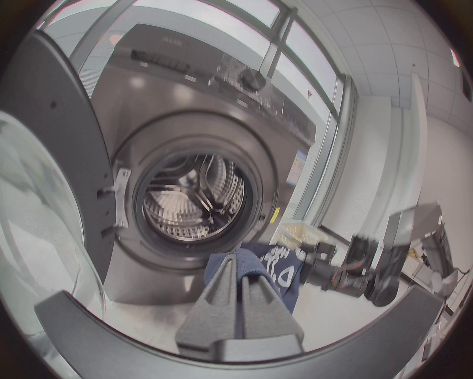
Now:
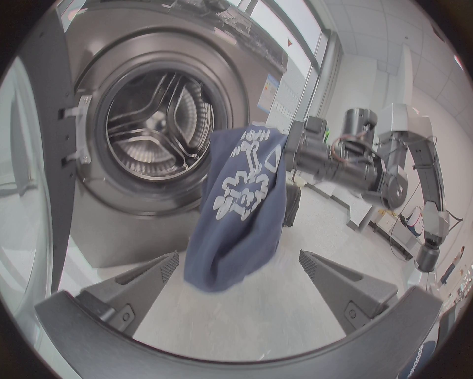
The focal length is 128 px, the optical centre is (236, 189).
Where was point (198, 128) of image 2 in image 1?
[225, 188]
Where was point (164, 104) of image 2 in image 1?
[198, 164]
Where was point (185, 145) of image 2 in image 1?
[212, 201]
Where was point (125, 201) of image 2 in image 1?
[155, 260]
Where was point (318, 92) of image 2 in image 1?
[338, 139]
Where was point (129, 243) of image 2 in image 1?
[151, 291]
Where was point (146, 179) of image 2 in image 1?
[176, 239]
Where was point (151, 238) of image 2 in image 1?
[172, 289]
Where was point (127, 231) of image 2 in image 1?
[152, 281]
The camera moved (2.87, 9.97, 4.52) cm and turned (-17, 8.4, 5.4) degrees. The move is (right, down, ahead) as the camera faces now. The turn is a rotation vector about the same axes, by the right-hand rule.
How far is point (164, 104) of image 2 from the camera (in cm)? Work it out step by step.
Same point in image 1: (198, 164)
Lens distortion: too large to triangulate
Estimated depth: about 41.1 cm
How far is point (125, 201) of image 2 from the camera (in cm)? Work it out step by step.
Same point in image 1: (155, 260)
Lens distortion: too large to triangulate
Estimated depth: about 26.0 cm
